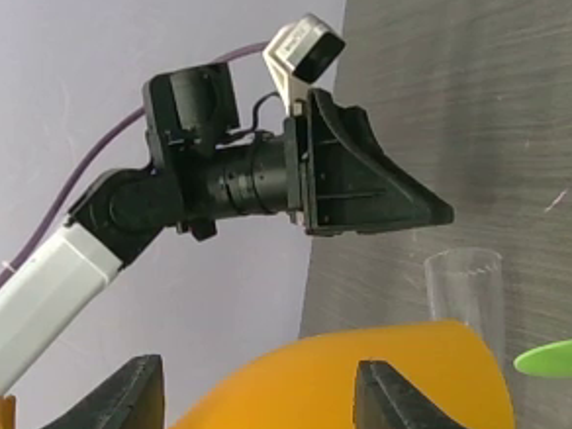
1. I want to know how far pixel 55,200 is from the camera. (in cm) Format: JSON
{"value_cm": 87.6}
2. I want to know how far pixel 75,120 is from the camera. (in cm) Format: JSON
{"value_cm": 87.8}
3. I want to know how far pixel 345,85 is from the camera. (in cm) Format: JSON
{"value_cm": 89.0}
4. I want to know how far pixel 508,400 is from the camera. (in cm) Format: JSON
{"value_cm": 25.0}
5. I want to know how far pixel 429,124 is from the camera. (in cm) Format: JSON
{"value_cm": 69.2}
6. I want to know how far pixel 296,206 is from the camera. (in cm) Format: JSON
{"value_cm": 55.5}
